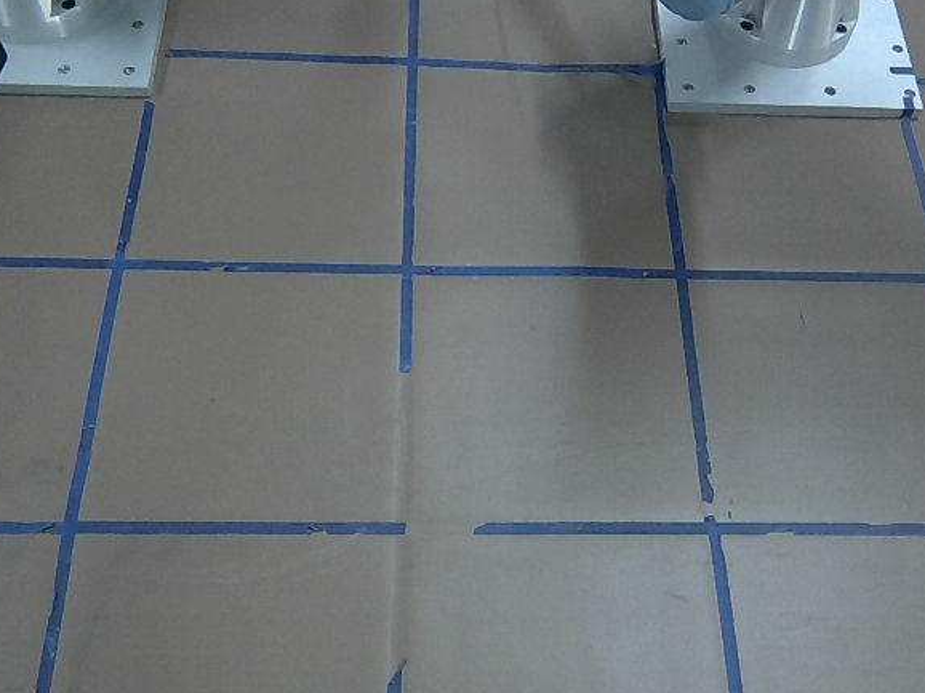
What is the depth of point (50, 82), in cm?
104.4
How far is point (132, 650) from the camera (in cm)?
79.8
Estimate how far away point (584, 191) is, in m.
1.026
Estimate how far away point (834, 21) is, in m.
1.078
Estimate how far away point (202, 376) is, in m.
0.909
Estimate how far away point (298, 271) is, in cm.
96.0
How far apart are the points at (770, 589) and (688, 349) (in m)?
0.214
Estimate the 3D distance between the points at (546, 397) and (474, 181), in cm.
23.4
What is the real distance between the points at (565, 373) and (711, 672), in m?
0.265
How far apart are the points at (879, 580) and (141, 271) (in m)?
0.652
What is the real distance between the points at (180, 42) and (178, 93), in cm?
7.2
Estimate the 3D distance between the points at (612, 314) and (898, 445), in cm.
25.7
